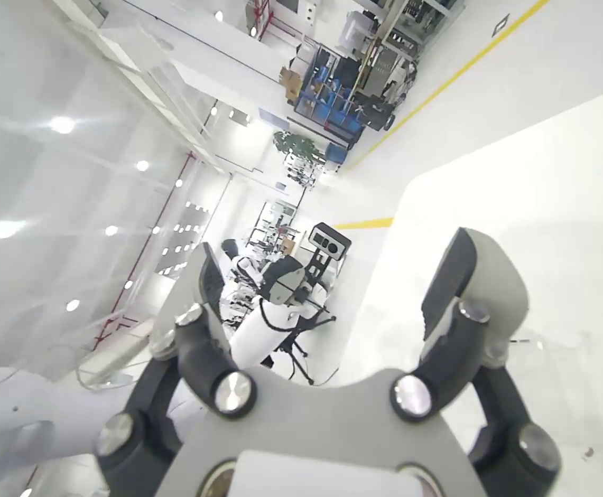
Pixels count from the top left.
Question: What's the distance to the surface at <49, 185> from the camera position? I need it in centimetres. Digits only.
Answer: 423.6

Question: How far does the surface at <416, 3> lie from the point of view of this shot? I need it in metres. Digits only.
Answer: 2.830

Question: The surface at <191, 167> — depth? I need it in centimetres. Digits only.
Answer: 714.6

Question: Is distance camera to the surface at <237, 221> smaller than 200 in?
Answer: nope

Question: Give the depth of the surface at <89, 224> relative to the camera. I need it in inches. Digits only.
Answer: 199.8

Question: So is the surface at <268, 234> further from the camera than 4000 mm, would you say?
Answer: yep

